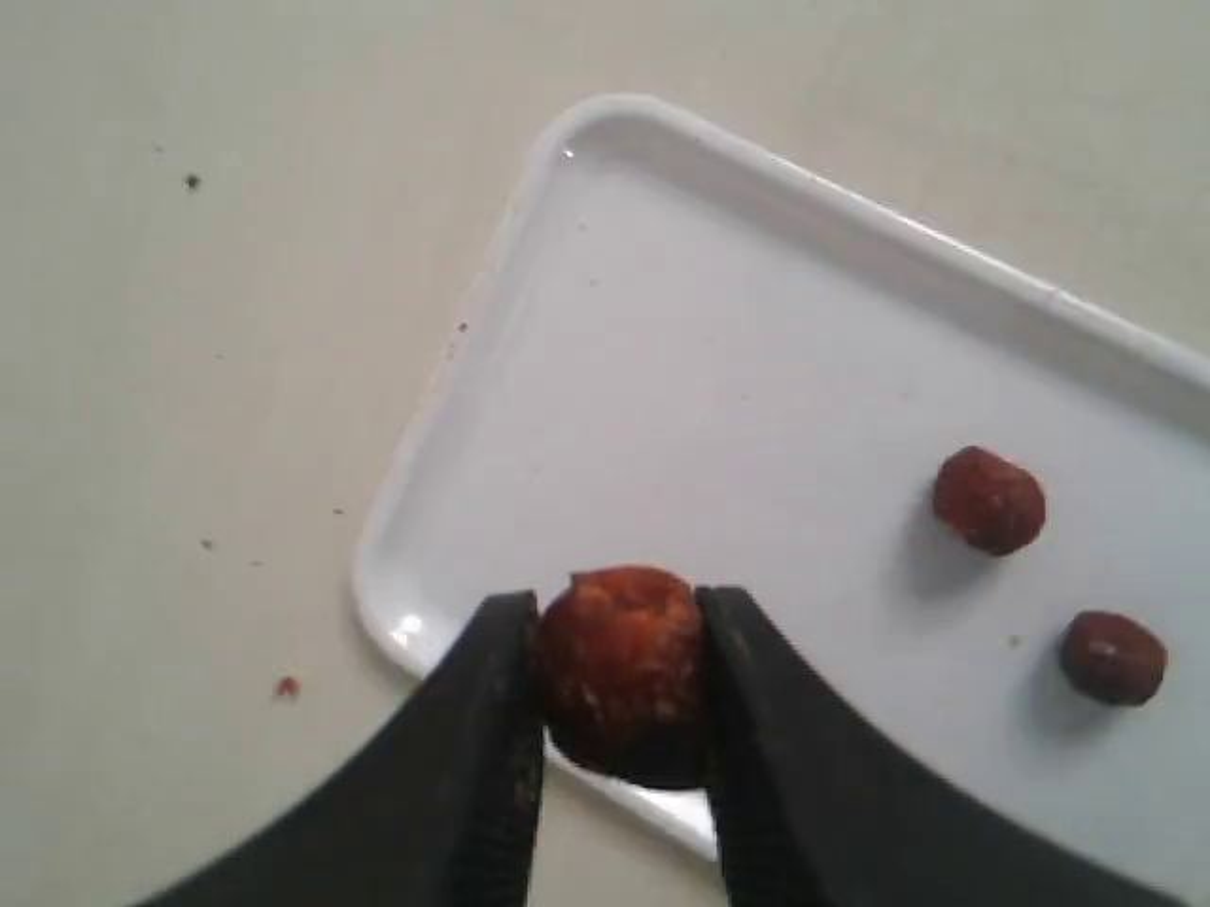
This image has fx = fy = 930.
If I drew a straight line from the wrinkled red-brown date at x=624, y=633 to the white tray at x=721, y=367, how long would it be? Use cm. 17.8 cm.
How far is the wrinkled red-brown date at x=624, y=633 from where the picture was taken? Use cm. 10.1 cm.
In this image, is the wrinkled red-brown date at x=624, y=633 narrower than 0.8 cm? (Y/N) N.
